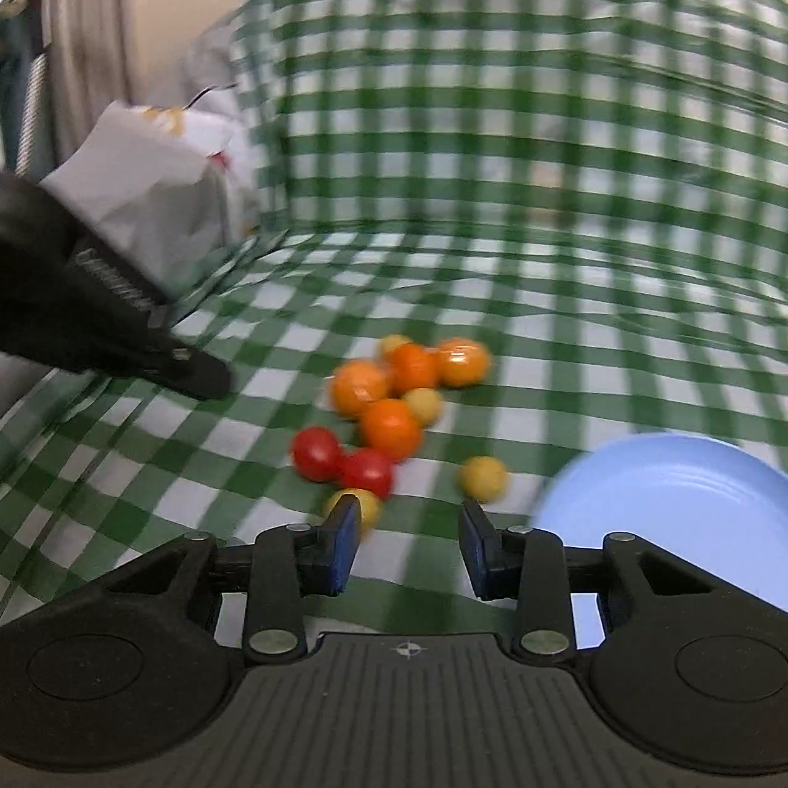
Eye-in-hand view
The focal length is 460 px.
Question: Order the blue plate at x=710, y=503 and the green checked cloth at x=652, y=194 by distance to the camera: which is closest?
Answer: blue plate

